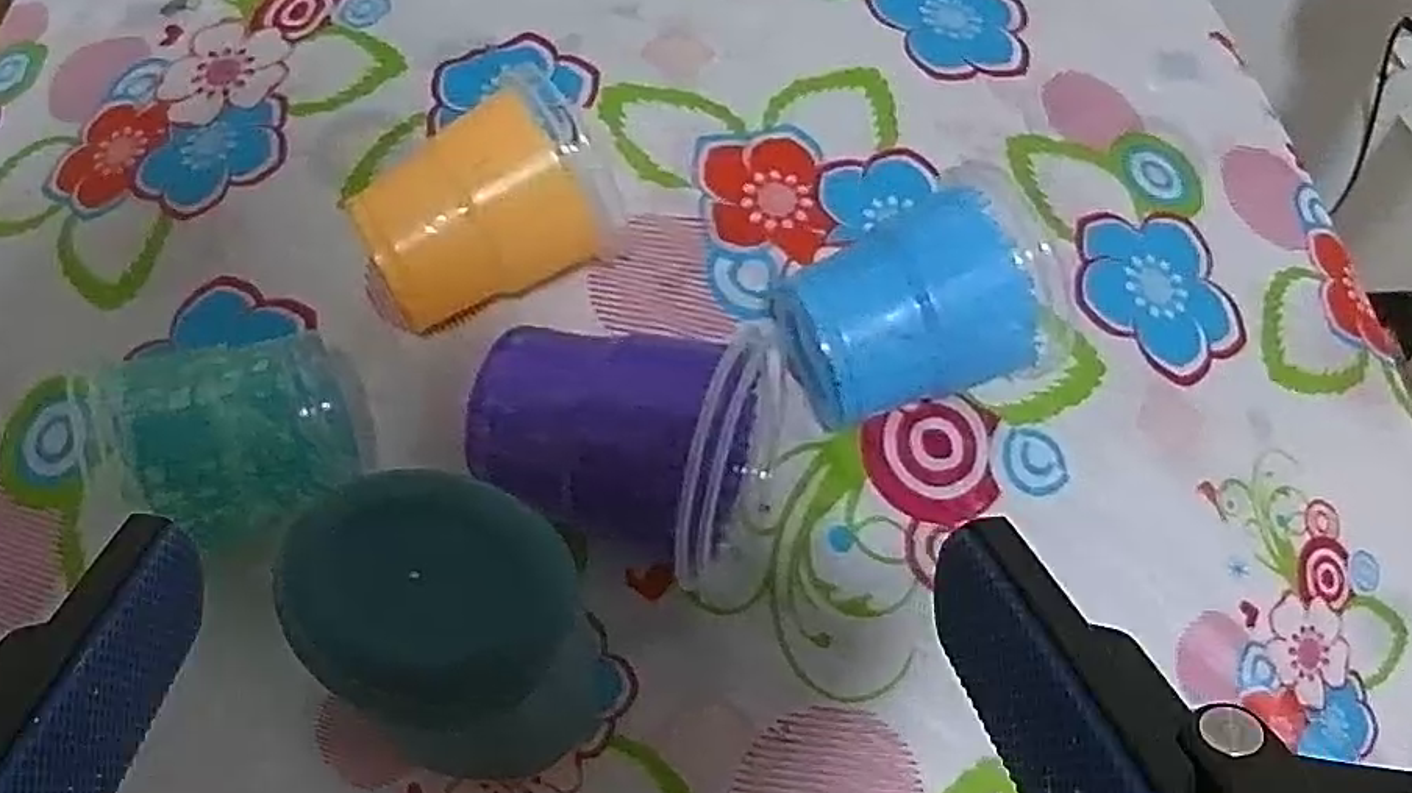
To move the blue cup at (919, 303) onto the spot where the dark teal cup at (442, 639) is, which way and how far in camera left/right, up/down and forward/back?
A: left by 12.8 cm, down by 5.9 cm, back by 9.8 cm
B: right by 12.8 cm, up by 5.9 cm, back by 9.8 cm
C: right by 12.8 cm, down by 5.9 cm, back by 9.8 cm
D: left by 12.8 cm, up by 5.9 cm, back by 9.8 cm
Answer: A: left by 12.8 cm, down by 5.9 cm, back by 9.8 cm
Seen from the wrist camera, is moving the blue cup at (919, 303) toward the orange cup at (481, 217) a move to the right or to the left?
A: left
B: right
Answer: A: left
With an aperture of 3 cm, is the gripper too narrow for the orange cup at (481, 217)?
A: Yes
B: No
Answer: A: Yes
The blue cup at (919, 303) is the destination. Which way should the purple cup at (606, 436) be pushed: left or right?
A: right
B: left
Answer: A: right
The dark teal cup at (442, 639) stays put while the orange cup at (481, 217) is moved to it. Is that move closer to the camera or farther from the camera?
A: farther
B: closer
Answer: B: closer
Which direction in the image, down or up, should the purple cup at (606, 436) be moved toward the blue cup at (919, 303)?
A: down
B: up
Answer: B: up
